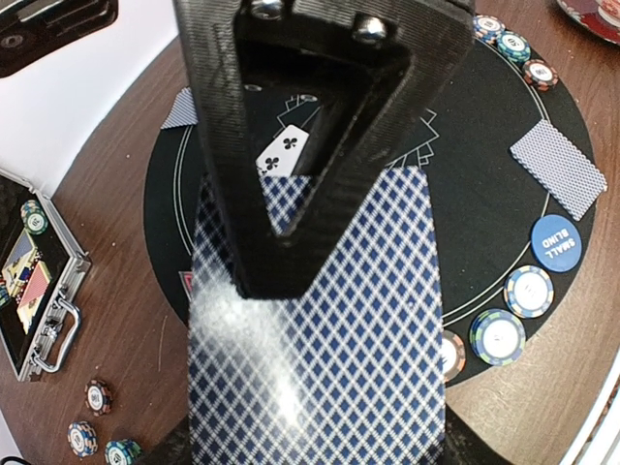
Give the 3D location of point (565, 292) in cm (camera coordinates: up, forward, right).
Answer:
(-4.0, 20.7, 19.6)

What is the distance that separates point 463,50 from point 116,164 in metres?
0.441

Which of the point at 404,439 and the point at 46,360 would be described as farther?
the point at 46,360

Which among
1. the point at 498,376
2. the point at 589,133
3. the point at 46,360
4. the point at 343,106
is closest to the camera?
the point at 343,106

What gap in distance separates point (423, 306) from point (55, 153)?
57.3cm

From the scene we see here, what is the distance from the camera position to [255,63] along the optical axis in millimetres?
87

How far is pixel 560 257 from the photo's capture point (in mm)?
212

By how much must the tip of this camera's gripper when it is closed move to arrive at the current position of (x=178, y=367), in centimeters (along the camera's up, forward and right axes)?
(-6.3, 17.5, -13.0)

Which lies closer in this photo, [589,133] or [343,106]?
[343,106]

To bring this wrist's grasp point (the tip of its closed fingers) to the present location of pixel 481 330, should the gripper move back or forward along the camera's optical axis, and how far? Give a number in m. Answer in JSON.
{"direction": "forward", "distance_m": 0.116}

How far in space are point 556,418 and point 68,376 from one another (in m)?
0.507

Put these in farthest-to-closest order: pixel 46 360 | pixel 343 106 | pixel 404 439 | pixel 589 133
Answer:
pixel 46 360 > pixel 589 133 > pixel 343 106 > pixel 404 439

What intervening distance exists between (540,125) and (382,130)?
0.933 feet

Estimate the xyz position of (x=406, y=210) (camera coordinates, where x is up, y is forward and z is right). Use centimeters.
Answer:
(0.8, 8.0, 2.2)

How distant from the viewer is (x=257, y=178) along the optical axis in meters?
0.065

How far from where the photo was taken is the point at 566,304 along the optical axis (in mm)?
205

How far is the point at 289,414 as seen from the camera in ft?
0.217

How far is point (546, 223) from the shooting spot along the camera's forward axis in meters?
0.223

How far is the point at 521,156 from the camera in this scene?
0.246 meters

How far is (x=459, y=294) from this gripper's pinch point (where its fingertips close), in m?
0.173

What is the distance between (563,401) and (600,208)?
0.170 metres

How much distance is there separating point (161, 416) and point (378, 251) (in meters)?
0.294

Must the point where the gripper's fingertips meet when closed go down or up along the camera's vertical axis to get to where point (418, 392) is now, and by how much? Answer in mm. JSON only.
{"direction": "up", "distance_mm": 18}

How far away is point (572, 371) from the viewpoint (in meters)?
0.189

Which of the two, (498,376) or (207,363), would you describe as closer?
(207,363)

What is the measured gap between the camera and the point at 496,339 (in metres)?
0.204

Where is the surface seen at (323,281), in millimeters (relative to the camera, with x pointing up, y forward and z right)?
(-9, 75, 1)
